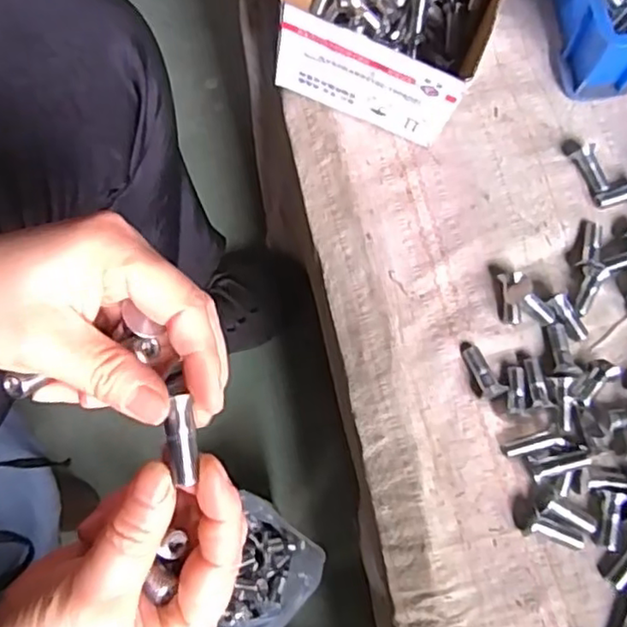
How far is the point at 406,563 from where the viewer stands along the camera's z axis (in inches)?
16.28

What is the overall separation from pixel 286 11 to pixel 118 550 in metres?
0.330

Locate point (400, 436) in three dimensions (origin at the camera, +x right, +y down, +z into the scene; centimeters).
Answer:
(5.6, 7.9, 42.0)

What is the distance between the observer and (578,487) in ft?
1.368

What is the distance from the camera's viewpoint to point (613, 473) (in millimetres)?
427

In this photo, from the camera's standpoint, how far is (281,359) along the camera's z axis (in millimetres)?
715

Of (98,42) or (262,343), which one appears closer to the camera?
(98,42)

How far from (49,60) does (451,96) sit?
24.5cm

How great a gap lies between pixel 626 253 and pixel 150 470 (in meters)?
0.375

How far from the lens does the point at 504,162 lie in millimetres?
484

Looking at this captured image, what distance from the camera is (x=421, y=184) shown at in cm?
47.4

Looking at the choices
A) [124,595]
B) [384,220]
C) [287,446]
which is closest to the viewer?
[124,595]

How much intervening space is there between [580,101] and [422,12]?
0.142 meters

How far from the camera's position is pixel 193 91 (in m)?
0.811

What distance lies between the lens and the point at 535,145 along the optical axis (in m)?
0.491

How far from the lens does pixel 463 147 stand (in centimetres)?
48.6

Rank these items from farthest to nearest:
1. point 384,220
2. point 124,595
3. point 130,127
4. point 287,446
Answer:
point 287,446, point 384,220, point 130,127, point 124,595

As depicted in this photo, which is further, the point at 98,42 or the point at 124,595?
the point at 98,42

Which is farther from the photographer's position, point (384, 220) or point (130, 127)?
point (384, 220)

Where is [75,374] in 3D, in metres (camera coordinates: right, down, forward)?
(-0.085, 0.022, 0.228)

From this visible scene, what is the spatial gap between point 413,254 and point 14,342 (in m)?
0.299

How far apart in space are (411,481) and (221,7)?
2.363 feet

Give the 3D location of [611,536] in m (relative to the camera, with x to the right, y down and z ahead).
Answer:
(0.184, 0.138, 0.409)
